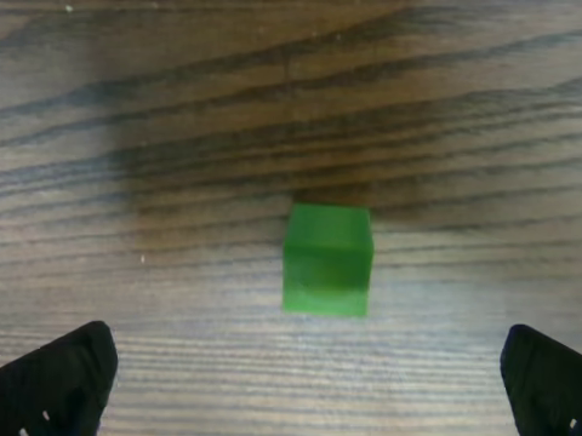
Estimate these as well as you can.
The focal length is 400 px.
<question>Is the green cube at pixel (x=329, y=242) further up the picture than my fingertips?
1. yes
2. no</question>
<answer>1</answer>
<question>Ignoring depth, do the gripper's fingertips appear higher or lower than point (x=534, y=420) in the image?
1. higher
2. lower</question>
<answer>1</answer>
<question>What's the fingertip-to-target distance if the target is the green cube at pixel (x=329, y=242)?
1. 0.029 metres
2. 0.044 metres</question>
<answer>1</answer>
